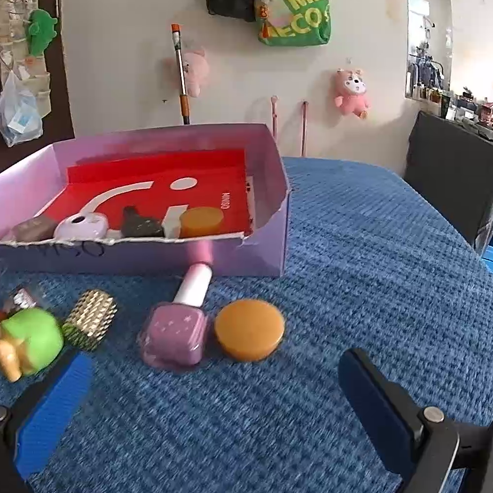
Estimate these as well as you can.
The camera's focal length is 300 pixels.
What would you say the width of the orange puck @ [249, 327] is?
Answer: 3.8 cm.
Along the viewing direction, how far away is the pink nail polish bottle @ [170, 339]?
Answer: 15.5 cm.
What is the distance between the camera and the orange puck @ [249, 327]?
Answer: 16.0 cm.
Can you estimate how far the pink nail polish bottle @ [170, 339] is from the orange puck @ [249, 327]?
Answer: 4.3 cm.
